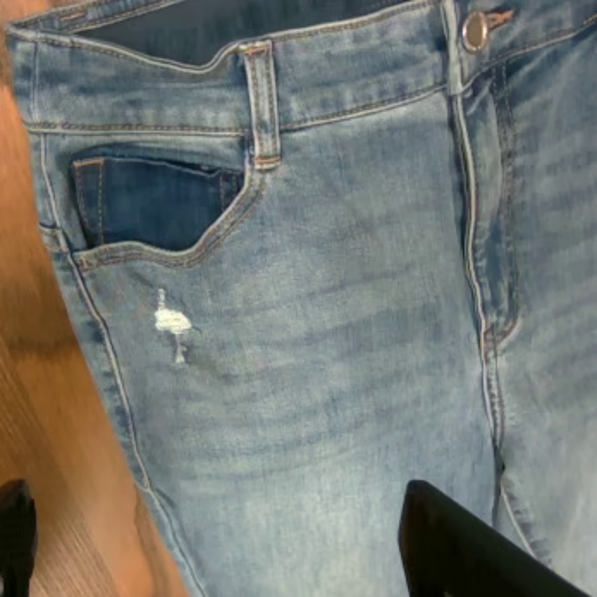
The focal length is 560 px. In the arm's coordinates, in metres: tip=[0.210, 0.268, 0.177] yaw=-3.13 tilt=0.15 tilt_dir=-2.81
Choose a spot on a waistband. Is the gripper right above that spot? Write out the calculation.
Waistband: at (343, 61)
Spot straight below the gripper: (169, 223)
Offset right in the image: about 0.081 m
Offset up in the image: about 0.073 m
Image right, in the arm's axes = (cos(yaw), sin(yaw)) = (cos(-3.13), sin(-3.13)) = (-1.000, -0.012)
Image up, in the arm's axes = (-sin(yaw), cos(yaw)) = (0.012, -1.000)
Move = offset right * image right + offset up * image up = 0.081 * (-1.000, -0.012) + 0.073 * (0.012, -1.000) = (-0.080, -0.074) m
Goal = tip + move = (0.210, 0.268) + (-0.080, -0.074) = (0.130, 0.194) m
Distance to move = sqrt((-0.080)^2 + (-0.074)^2) = 0.109 m
Lined up (within 0.02 m)? 0.109 >= 0.02, so no
